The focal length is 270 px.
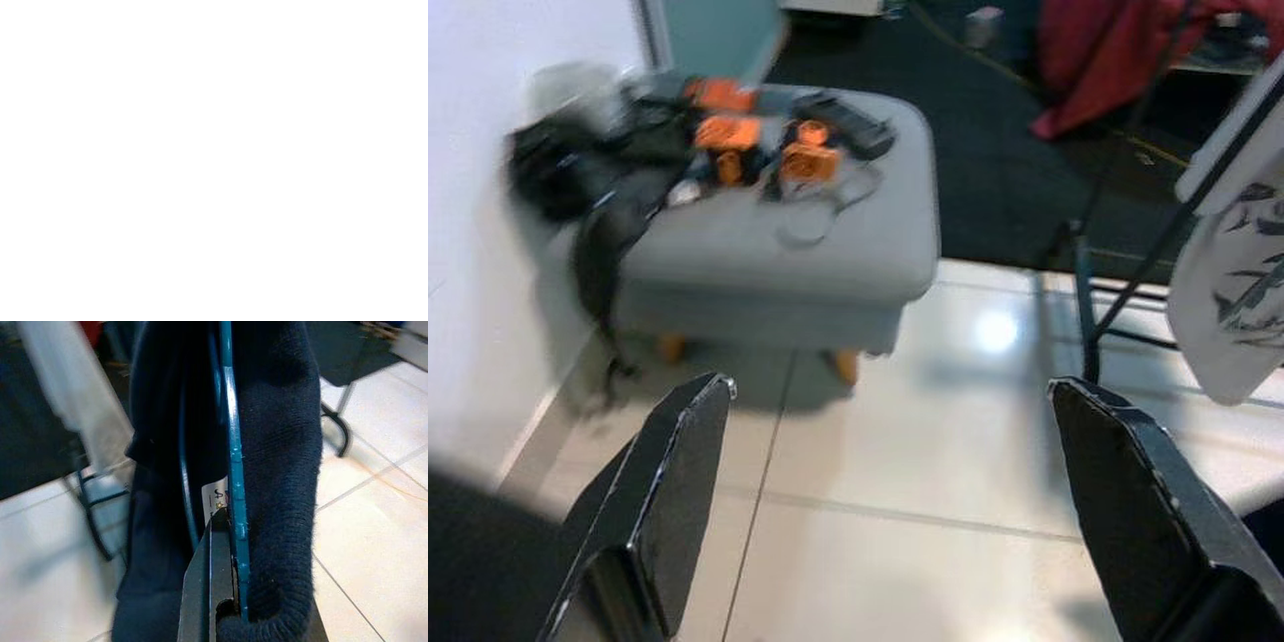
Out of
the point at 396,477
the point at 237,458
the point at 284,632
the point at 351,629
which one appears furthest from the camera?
the point at 396,477

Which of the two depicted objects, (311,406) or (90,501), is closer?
(311,406)

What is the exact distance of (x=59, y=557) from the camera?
87.9 cm

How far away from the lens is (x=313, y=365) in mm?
98

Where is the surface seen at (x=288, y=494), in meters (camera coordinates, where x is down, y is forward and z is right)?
(0.005, 0.070, 0.020)

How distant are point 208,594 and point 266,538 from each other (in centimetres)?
2.0

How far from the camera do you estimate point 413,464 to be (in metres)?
1.187

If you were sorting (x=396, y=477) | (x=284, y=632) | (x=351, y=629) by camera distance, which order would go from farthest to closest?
(x=396, y=477) → (x=351, y=629) → (x=284, y=632)

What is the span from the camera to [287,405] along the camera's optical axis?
9.2 cm

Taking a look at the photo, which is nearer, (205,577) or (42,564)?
(205,577)

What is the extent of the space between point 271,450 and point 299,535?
31mm

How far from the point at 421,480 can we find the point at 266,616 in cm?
137.0

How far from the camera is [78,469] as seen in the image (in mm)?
1091

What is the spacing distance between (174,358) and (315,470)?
0.091 m

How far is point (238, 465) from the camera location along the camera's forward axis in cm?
8.0

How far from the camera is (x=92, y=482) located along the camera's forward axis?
1070 mm

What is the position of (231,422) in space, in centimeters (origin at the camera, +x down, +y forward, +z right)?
(-1.7, 8.8, 0.6)

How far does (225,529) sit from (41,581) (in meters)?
0.970

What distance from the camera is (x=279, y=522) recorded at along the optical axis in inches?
2.64

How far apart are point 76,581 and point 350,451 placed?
1.216 meters

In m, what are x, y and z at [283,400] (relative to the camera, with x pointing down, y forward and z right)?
(-0.027, 0.094, 0.025)

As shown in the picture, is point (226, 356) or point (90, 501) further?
point (90, 501)

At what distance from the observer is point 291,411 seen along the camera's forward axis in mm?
90
